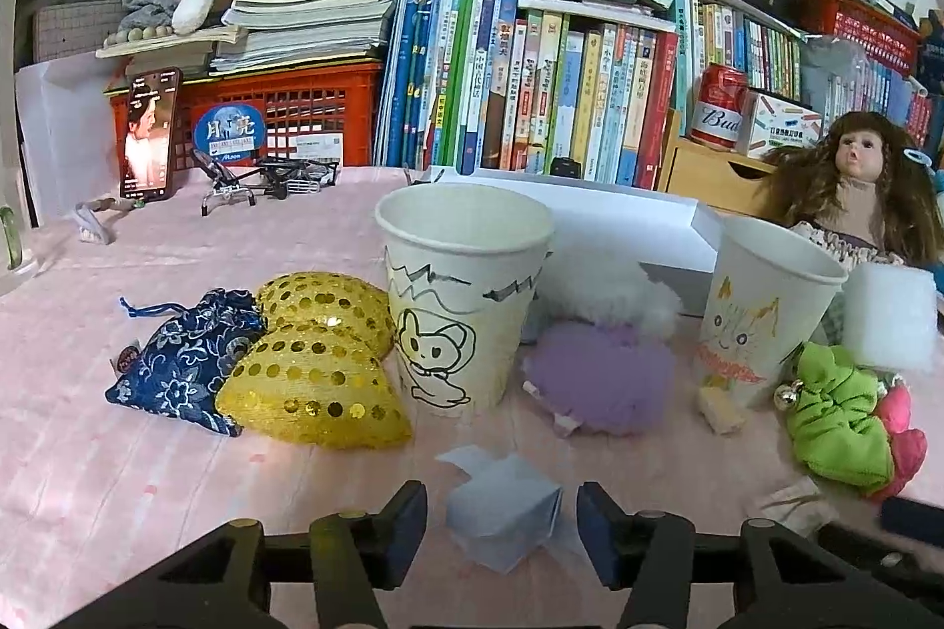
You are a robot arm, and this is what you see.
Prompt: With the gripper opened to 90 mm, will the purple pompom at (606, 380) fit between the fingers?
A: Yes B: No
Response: A

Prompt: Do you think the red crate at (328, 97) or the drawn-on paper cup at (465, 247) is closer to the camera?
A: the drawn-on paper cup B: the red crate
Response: A

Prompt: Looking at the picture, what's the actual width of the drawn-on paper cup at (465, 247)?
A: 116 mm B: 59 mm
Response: B

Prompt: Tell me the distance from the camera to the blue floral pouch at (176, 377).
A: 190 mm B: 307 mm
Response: A

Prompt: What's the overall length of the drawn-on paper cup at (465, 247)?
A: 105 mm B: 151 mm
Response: A

